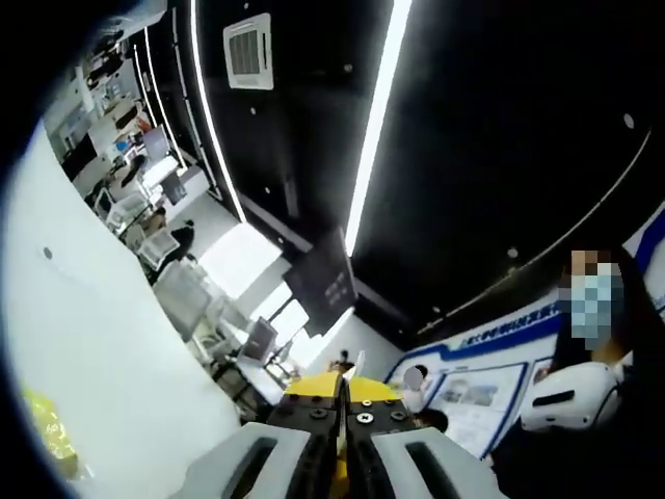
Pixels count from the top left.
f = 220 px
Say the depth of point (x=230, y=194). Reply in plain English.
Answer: 4.85 meters from the camera.
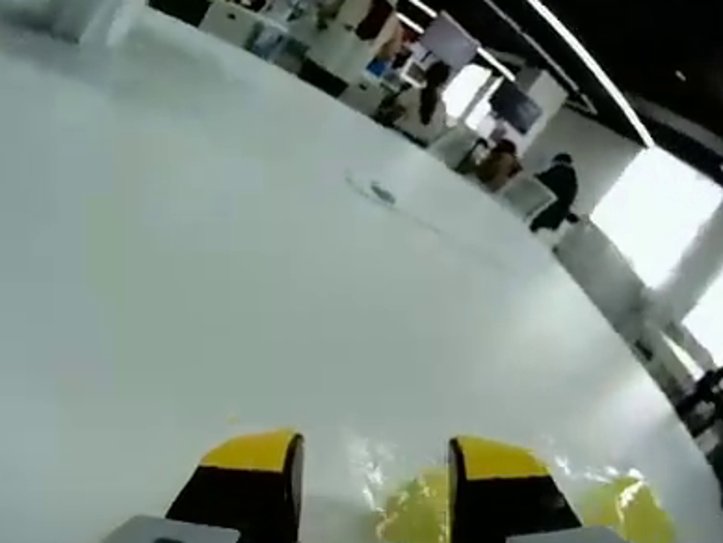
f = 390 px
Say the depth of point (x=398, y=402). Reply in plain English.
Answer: 0.21 meters from the camera.
